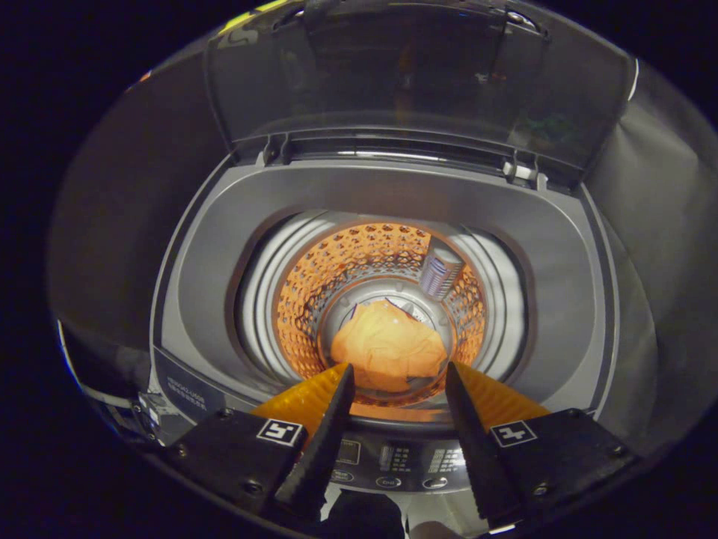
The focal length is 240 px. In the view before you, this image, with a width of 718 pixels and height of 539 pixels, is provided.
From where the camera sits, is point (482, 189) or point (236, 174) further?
point (236, 174)

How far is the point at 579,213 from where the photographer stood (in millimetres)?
125

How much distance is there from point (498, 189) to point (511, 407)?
6.44 inches

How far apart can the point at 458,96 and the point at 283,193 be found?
0.179m

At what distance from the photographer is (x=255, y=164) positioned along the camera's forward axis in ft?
0.637

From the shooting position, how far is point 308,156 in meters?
0.198

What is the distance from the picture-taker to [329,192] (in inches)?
7.78

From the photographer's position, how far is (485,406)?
0.080 m

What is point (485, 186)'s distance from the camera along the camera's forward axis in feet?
0.490

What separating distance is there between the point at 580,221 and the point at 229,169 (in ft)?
1.064

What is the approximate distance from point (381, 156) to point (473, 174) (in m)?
0.078

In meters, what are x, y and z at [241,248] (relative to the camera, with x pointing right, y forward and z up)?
(-0.122, 0.224, 0.024)

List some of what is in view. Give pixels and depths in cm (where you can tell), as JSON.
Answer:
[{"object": "washing machine", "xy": [384, 186], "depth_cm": 17.9}, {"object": "drum", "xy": [310, 300]}, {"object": "clothes", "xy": [388, 349]}]

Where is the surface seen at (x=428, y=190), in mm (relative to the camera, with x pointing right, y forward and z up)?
(51, 170, 70)

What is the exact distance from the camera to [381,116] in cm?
16.1

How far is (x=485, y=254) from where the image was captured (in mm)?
199
